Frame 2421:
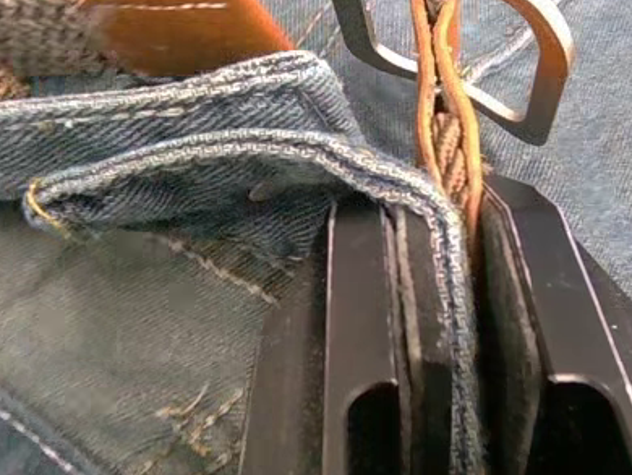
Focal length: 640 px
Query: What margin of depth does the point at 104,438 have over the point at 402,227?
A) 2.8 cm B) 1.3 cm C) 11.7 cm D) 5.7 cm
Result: A)
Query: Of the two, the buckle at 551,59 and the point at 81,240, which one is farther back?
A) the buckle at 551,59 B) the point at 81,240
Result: B)
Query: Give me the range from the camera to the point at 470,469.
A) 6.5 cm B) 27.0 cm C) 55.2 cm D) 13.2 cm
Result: A)
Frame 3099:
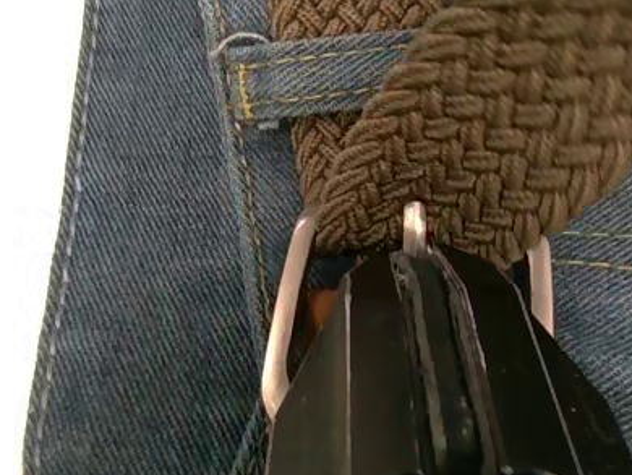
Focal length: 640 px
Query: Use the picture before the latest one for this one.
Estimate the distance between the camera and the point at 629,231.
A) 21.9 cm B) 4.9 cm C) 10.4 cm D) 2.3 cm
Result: C)
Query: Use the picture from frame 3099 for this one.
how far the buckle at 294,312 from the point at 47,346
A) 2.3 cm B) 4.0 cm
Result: B)
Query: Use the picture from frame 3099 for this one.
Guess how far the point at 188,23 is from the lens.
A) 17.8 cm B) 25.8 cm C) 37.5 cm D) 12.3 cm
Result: D)
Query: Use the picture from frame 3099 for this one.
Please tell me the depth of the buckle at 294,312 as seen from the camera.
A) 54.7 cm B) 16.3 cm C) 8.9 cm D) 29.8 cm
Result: C)
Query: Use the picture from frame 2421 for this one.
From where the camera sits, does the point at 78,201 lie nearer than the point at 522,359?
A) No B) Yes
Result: A)
